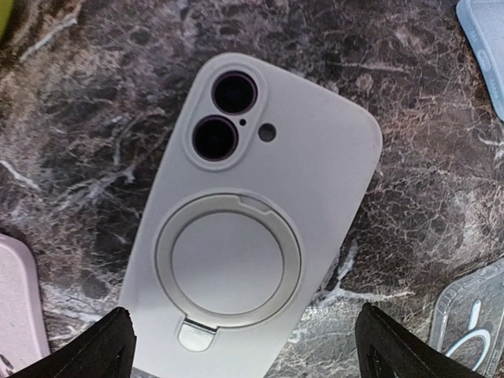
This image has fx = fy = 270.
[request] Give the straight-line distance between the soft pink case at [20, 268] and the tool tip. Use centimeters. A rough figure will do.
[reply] 13 cm.
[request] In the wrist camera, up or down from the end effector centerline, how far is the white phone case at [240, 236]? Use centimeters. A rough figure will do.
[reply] Up: 3 cm.
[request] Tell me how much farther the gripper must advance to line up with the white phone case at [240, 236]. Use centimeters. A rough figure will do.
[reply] 2 cm.
